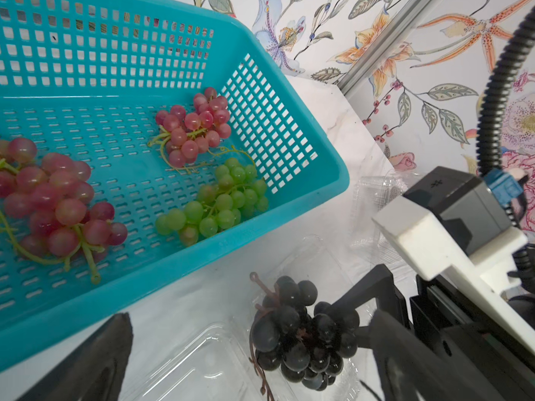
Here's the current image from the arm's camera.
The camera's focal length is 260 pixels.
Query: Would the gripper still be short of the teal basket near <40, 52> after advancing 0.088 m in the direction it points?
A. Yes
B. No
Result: A.
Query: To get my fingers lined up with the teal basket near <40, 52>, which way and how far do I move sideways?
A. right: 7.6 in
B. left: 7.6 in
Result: B.
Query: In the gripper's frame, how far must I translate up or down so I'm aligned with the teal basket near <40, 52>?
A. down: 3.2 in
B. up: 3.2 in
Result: B.
